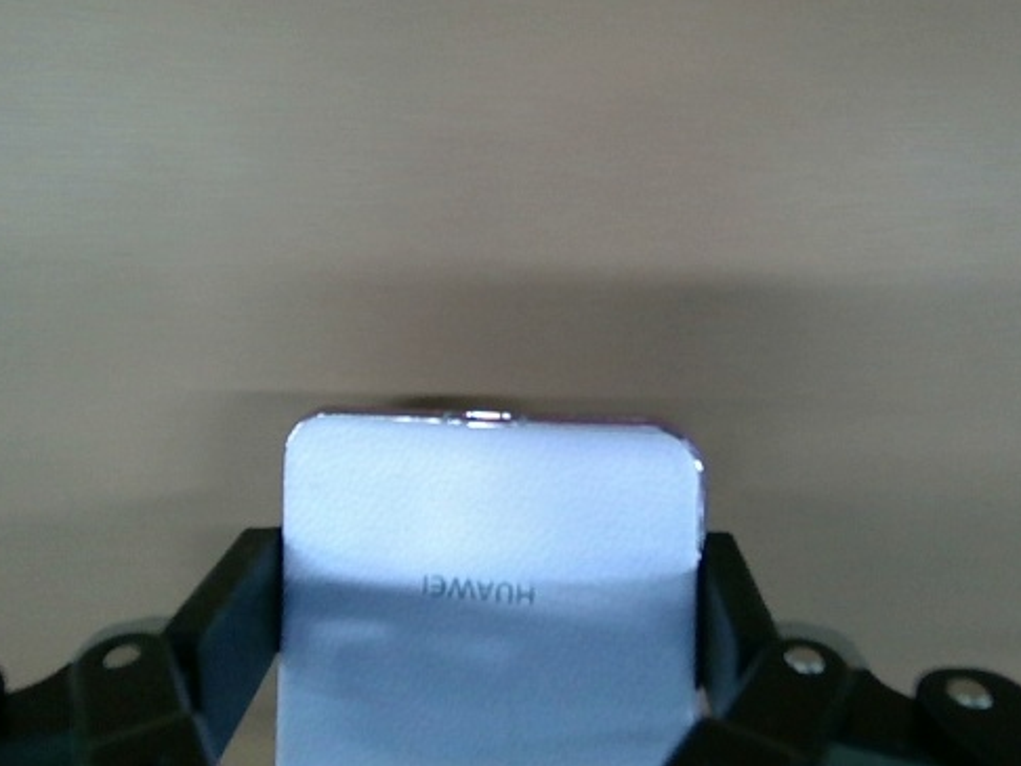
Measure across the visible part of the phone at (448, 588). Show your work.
Physical size ≈ 7.1 cm
Endpoints: (284, 588), (696, 588)
Apparent size = 696 − 284 = 412 px
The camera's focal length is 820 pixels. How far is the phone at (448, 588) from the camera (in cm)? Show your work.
Depth = focal length × physical size ÷ apparent size = 820 × 7.1 ÷ 412 = 14.1 cm
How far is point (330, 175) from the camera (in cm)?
18.0
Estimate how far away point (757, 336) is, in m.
0.19
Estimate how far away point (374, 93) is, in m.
0.18
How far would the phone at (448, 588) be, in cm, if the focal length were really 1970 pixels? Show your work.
Depth = focal length × physical size ÷ apparent size = 1970 × 7.1 ÷ 412 = 33.9 cm
